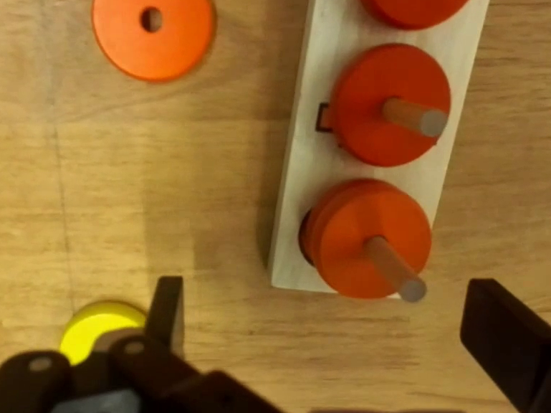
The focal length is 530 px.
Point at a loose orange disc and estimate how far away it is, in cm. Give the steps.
Position in the image: (124, 29)
Edge pixels: (92, 24), (216, 24)
Apparent span = 216 - 92 = 124 px
True span: about 3.8 cm
Distance from the camera = focal length * true span / apparent span = 530 * 3.8 / 124 = 16.2 cm
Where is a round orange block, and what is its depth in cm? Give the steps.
Position in the image: (343, 249)
Edge pixels: (320, 275), (411, 198)
Apparent span = sqrt((411 - 320)^2 + (275 - 198)^2) = 119 px
True span: about 3.7 cm
Distance from the camera = focal length * true span / apparent span = 530 * 3.7 / 119 = 16.5 cm
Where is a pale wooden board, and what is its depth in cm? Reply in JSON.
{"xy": [294, 244], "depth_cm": 18.8}
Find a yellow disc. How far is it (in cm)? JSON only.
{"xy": [97, 323], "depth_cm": 19.6}
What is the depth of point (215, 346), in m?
0.21
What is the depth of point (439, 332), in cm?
21.1
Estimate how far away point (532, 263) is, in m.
0.20
